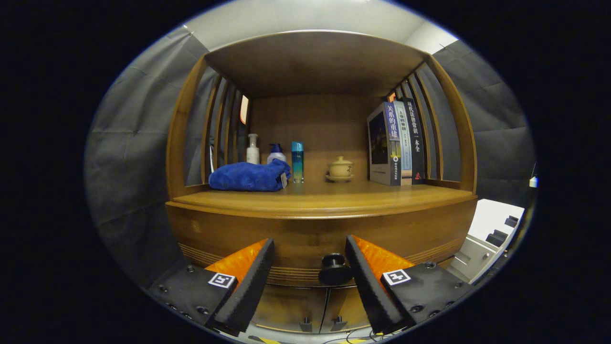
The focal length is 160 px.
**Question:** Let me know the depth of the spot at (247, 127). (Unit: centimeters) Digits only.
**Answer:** 53.6

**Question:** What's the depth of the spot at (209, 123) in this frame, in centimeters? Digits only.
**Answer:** 31.4

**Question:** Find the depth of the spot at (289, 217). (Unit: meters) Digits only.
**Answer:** 0.172

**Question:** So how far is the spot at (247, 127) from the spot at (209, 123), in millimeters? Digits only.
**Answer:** 232

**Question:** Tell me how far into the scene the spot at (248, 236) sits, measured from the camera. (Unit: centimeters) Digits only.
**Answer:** 17.6

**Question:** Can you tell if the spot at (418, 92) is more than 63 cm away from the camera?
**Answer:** Nope

